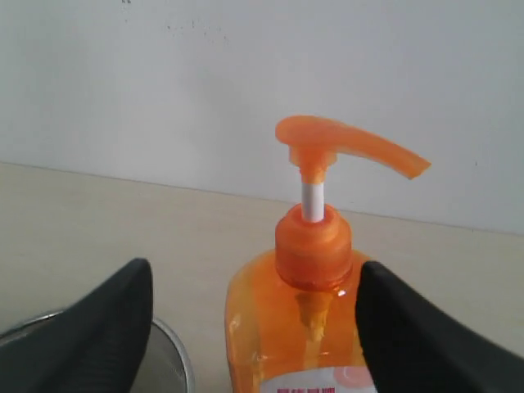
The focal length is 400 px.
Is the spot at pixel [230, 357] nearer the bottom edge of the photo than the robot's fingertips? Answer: Yes
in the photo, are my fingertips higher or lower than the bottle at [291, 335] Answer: Higher
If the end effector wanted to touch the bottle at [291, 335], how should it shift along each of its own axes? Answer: Right: 16 millimetres, down: 64 millimetres and forward: 52 millimetres
